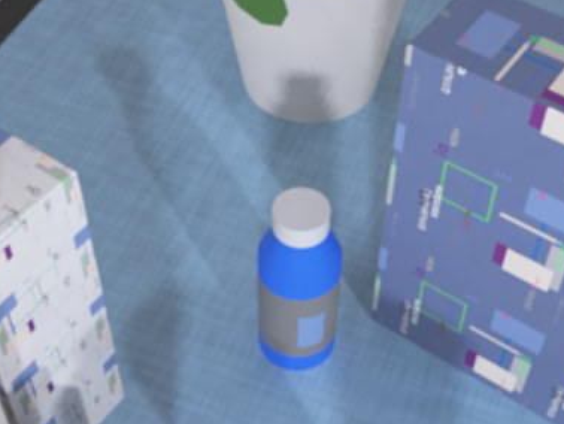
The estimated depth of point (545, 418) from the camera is 22.9 in.
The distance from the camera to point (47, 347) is 19.3 in.
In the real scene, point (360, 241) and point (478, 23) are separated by 8.8 in, point to point.
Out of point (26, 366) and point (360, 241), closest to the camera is point (26, 366).
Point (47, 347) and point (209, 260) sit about 7.1 in from each other.
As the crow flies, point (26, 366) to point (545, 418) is 11.5 in.
